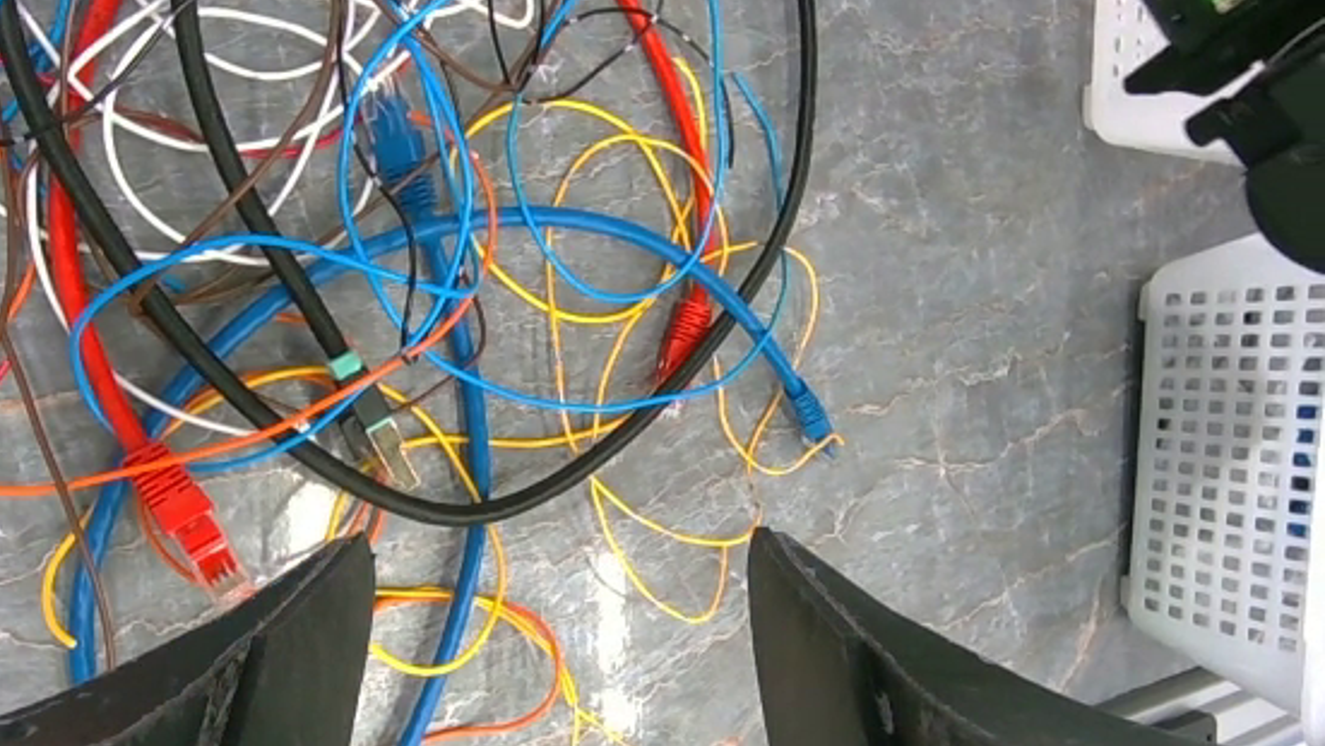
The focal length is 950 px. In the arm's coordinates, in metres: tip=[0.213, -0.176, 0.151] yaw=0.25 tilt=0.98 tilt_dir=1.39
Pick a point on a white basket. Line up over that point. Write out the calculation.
White basket: pixel (1232, 419)
Spot straight below the gripper: (303, 498)
Error right in the image ≈ 0.412 m
Error up in the image ≈ 0.019 m
Image right, in the arm's axes = (cos(yaw), sin(yaw)) = (cos(0.25), sin(0.25)) = (0.969, 0.247)
Image up, in the arm's axes = (-sin(yaw), cos(yaw)) = (-0.247, 0.969)
Move = error right * image right + error up * image up = 0.412 * (0.969, 0.247) + 0.019 * (-0.247, 0.969) = (0.395, 0.120) m
New position = tip + move = (0.213, -0.176) + (0.395, 0.120) = (0.608, -0.056) m
Length of the move = sqrt(0.395^2 + 0.120^2) = 0.413 m
Lined up already (within 0.02 m)? 0.413 >= 0.02, so no
